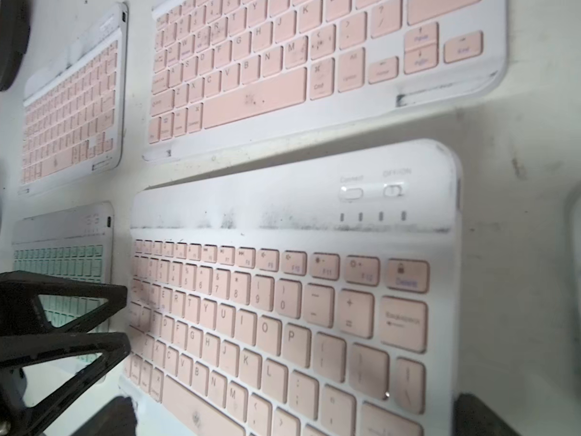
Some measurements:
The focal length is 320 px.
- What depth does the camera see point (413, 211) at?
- 0.111 m
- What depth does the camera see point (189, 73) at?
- 0.244 m
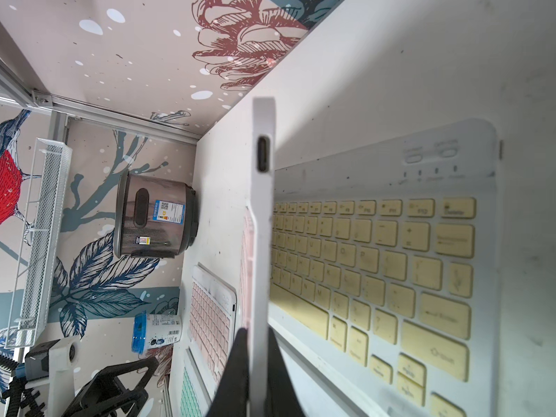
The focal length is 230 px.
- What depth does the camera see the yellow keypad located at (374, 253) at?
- 0.150 m
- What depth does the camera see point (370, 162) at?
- 0.162 m
